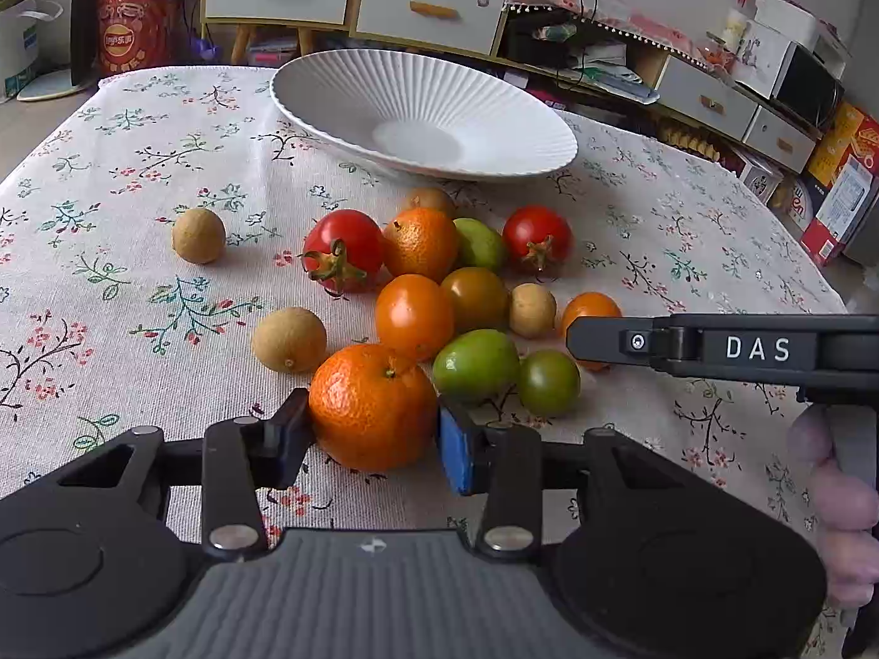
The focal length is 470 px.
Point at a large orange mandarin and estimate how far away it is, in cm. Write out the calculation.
Position in the image: (374, 404)
Endpoints: (309, 407), (436, 407)
Size in the image = 436 − 309 = 127 px
Physical size ≈ 3.8 cm
Depth = focal length × physical size / size in the image = 470 × 3.8 / 127 = 14.1 cm
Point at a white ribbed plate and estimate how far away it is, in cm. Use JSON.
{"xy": [433, 117], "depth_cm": 34.0}
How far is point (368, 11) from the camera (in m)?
0.994
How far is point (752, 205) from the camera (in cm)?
41.1
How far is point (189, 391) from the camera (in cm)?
16.1
